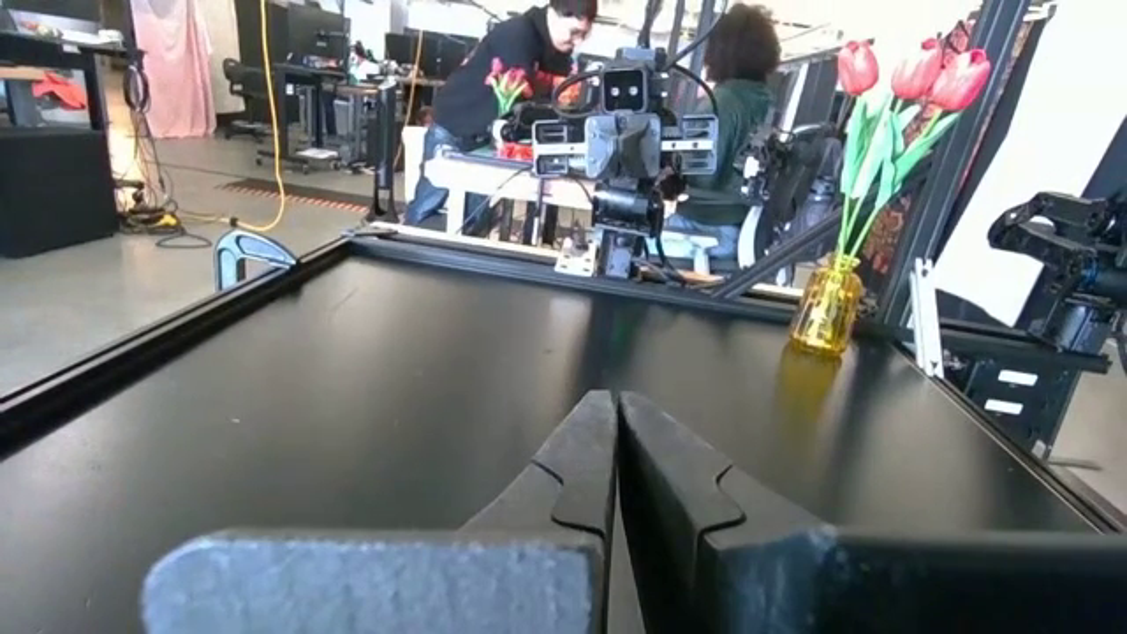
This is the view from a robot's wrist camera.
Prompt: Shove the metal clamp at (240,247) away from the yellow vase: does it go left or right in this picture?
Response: left

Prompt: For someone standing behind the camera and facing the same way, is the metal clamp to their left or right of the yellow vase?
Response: left

